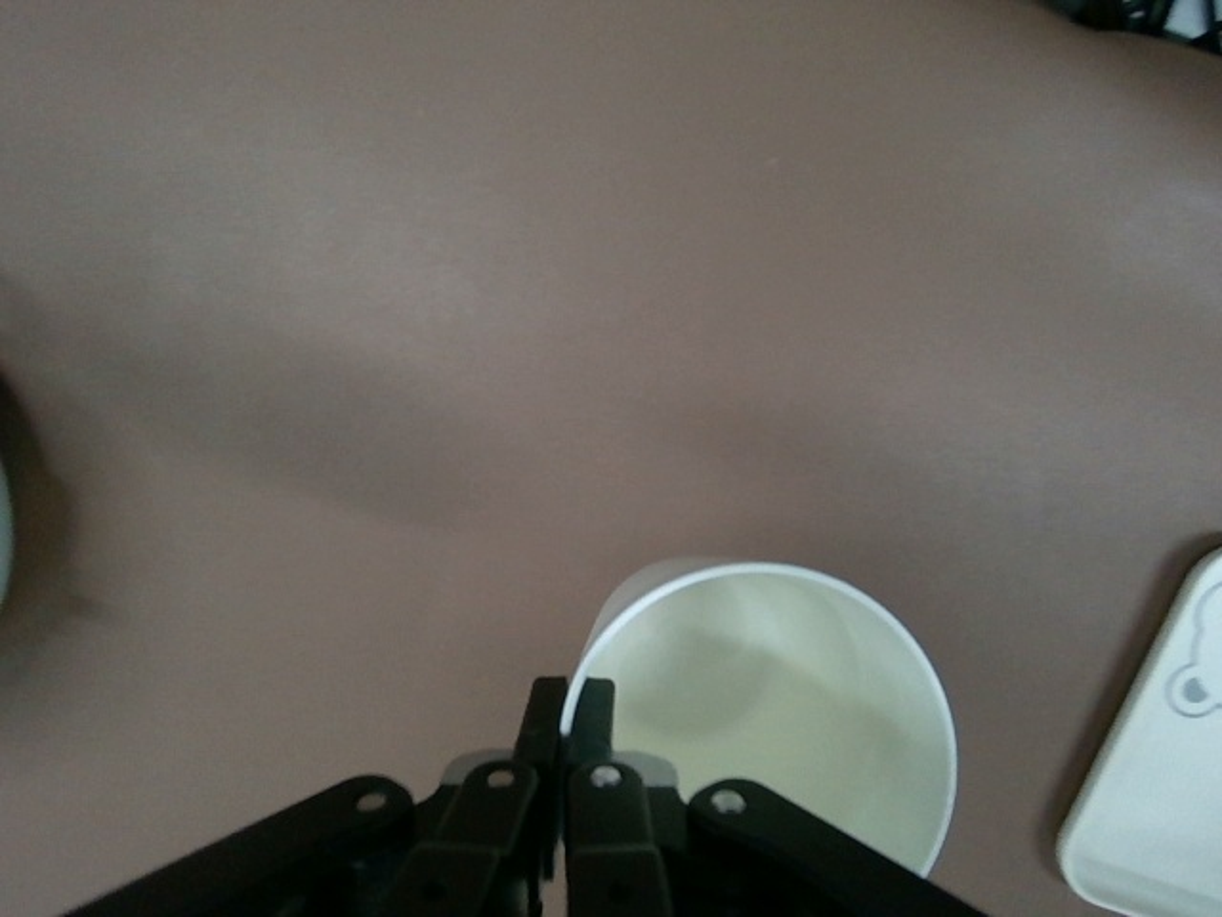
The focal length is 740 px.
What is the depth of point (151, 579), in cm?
40.0
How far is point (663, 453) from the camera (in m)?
0.39
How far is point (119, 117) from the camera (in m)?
0.36
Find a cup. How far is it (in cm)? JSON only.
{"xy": [766, 673], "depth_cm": 20.2}
